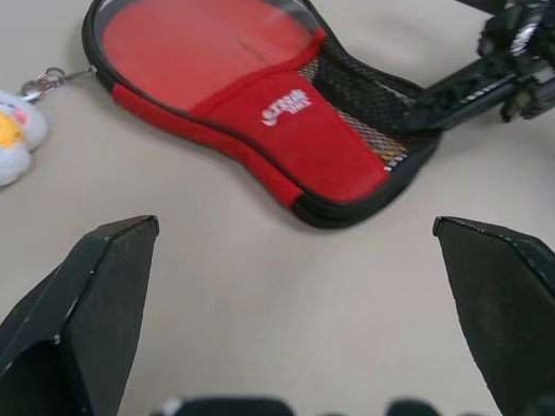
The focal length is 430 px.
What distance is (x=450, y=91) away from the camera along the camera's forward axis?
0.863ft

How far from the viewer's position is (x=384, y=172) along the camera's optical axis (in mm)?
257

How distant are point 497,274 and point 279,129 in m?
0.20

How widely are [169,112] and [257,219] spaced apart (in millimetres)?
90

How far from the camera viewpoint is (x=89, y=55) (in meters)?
0.29

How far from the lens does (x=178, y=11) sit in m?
0.33

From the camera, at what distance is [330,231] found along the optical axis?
0.822 ft

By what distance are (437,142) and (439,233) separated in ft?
0.62

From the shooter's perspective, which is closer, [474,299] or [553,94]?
[474,299]

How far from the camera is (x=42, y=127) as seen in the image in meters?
0.26

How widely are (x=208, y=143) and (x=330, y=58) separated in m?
0.12

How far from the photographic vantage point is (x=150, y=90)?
28.0 cm

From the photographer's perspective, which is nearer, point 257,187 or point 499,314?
point 499,314

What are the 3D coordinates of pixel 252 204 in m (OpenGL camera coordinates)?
(-0.015, 0.002, -0.258)

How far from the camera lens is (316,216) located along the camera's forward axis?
9.69 inches

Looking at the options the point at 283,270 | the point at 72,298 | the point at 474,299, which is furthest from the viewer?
the point at 283,270

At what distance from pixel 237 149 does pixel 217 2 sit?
162 millimetres

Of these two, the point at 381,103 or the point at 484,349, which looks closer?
the point at 484,349

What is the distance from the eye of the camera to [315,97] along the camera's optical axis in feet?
0.94

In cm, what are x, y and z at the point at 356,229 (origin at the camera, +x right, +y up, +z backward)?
(4.7, -1.3, -25.3)

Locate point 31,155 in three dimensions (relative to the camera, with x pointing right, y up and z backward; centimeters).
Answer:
(-16.0, 3.4, -26.8)

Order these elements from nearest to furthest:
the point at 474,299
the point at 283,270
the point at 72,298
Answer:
the point at 72,298
the point at 474,299
the point at 283,270
